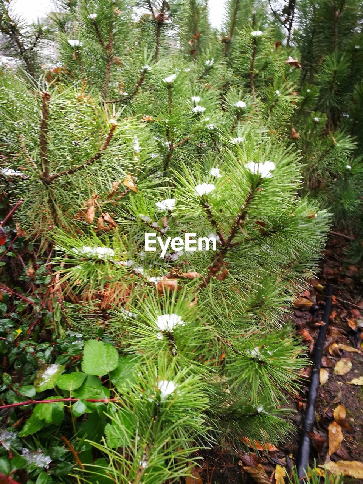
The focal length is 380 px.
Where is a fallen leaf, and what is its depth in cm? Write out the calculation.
Pixel: (259, 445)
Opposite edges: (241, 439), (277, 450)
Apparent span = √((277 - 241)² + (450 - 439)²) = 38 px
Physical span ≈ 8.4 cm
Distance = focal length · physical span / apparent span = 380 · 8.4 / 38 = 84.0 cm
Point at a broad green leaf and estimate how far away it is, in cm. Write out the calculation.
Pixel: (99, 358)
Opposite edges: (82, 359), (118, 357)
Apparent span = √((118 - 82)² + (359 - 357)²) = 36 px
Physical span ≈ 5.2 cm
Distance = focal length · physical span / apparent span = 380 · 5.2 / 36 = 54.9 cm
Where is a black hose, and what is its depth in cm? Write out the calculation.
Pixel: (314, 391)
Opposite edges: (299, 480), (329, 284)
Apparent span = √((329 - 299)² + (480 - 284)²) = 198 px
Physical span ≈ 47.7 cm
Distance = focal length · physical span / apparent span = 380 · 47.7 / 198 = 91.5 cm
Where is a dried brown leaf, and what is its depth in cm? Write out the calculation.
Pixel: (334, 437)
Opposite edges: (333, 453), (334, 420)
Apparent span = √((334 - 333)² + (453 - 420)²) = 33 px
Physical span ≈ 7.7 cm
Distance = focal length · physical span / apparent span = 380 · 7.7 / 33 = 88.7 cm
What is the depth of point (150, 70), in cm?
75.7
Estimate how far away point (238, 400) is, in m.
0.655
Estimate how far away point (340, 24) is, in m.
1.243
